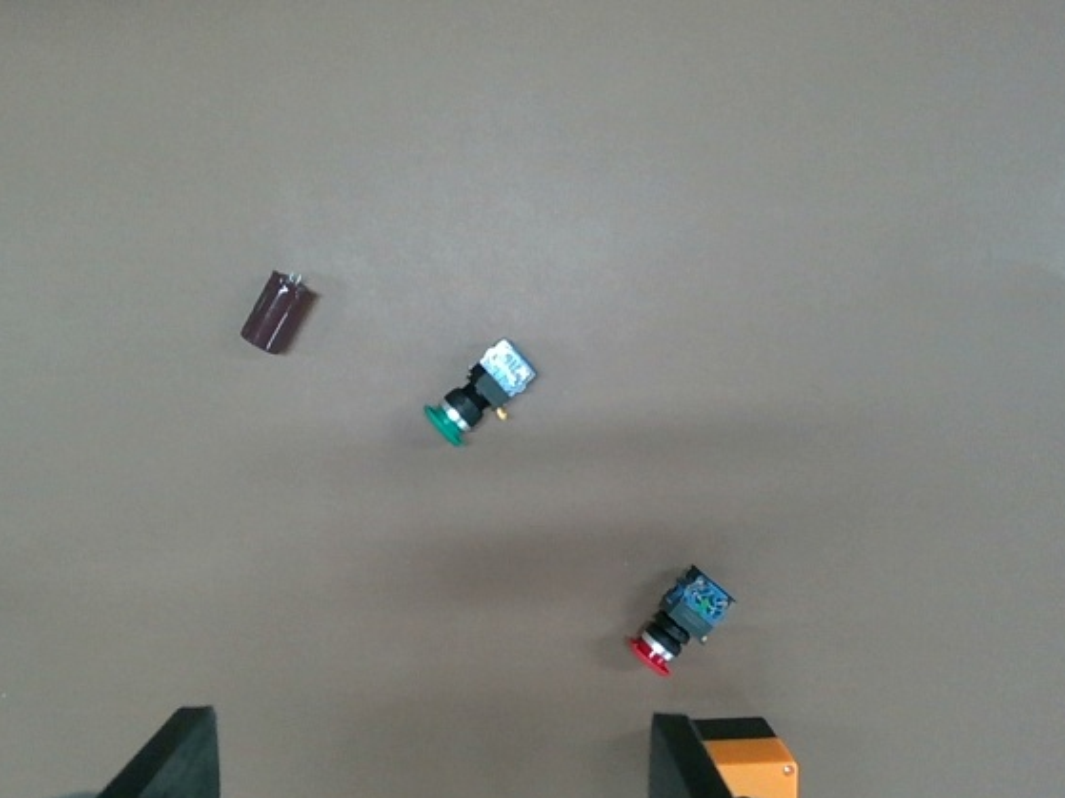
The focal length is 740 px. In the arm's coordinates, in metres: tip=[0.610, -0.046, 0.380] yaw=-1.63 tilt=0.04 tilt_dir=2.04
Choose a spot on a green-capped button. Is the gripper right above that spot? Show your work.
Green-capped button: at (481, 397)
Where the gripper would land: (485, 471)
Offset right in the image ~ -0.002 m
Offset up in the image ~ 0.055 m
Image right, in the arm's axes = (cos(yaw), sin(yaw)) = (cos(-1.63), sin(-1.63)) = (-0.059, -0.998)
Image up, in the arm's axes = (-sin(yaw), cos(yaw)) = (0.998, -0.059)
Move = offset right * image right + offset up * image up = -0.002 * (-0.059, -0.998) + 0.055 * (0.998, -0.059) = (0.055, -0.001) m
New position = tip + move = (0.610, -0.046) + (0.055, -0.001) = (0.665, -0.047) m
Length of the move = sqrt(0.055**2 + (-0.001)**2) = 0.055 m
Lined up (within 0.02 m)? 0.055 >= 0.02, so no
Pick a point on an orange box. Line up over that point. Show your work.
Orange box: at (755, 758)
Where the gripper would land: (485, 471)
Offset right in the image ~ 0.187 m
Offset up in the image ~ -0.200 m
Image right, in the arm's axes = (cos(yaw), sin(yaw)) = (cos(-1.63), sin(-1.63)) = (-0.059, -0.998)
Image up, in the arm's axes = (-sin(yaw), cos(yaw)) = (0.998, -0.059)
Move = offset right * image right + offset up * image up = 0.187 * (-0.059, -0.998) + (-0.200) * (0.998, -0.059) = (-0.211, -0.175) m
New position = tip + move = (0.610, -0.046) + (-0.211, -0.175) = (0.399, -0.221) m
Length of the move = sqrt((-0.211)**2 + (-0.175)**2) = 0.274 m
Lined up to begin with (within 0.02 m)? 0.274 >= 0.02, so no
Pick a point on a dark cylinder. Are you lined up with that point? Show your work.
Dark cylinder: at (279, 315)
Where the gripper would land: (485, 471)
Offset right in the image ~ -0.139 m
Offset up in the image ~ 0.114 m
Image right, in the arm's axes = (cos(yaw), sin(yaw)) = (cos(-1.63), sin(-1.63)) = (-0.059, -0.998)
Image up, in the arm's axes = (-sin(yaw), cos(yaw)) = (0.998, -0.059)
Move = offset right * image right + offset up * image up = -0.139 * (-0.059, -0.998) + 0.114 * (0.998, -0.059) = (0.122, 0.132) m
New position = tip + move = (0.610, -0.046) + (0.122, 0.132) = (0.732, 0.086) m
Length of the move = sqrt(0.122**2 + 0.132**2) = 0.180 m
Lined up (within 0.02 m)? 0.180 >= 0.02, so no
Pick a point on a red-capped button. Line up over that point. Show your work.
Red-capped button: at (677, 623)
Where the gripper would land: (485, 471)
Offset right in the image ~ 0.138 m
Offset up in the image ~ -0.111 m
Image right, in the arm's axes = (cos(yaw), sin(yaw)) = (cos(-1.63), sin(-1.63)) = (-0.059, -0.998)
Image up, in the arm's axes = (-sin(yaw), cos(yaw)) = (0.998, -0.059)
Move = offset right * image right + offset up * image up = 0.138 * (-0.059, -0.998) + (-0.111) * (0.998, -0.059) = (-0.119, -0.131) m
New position = tip + move = (0.610, -0.046) + (-0.119, -0.131) = (0.491, -0.177) m
Length of the move = sqrt((-0.119)**2 + (-0.131)**2) = 0.177 m
Lined up to begin with (within 0.02 m)? 0.177 >= 0.02, so no
